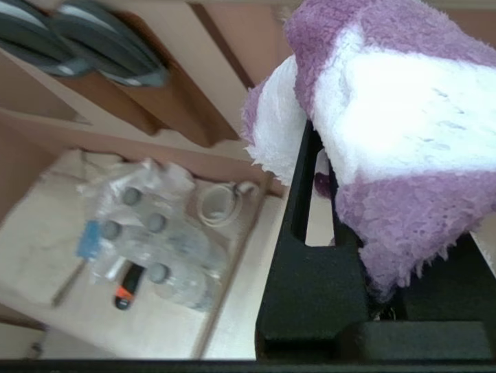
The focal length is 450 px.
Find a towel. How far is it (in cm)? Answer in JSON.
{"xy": [31, 263], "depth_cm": 89.3}
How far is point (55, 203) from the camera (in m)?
0.970
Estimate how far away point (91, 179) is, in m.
0.992
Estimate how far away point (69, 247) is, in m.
0.889
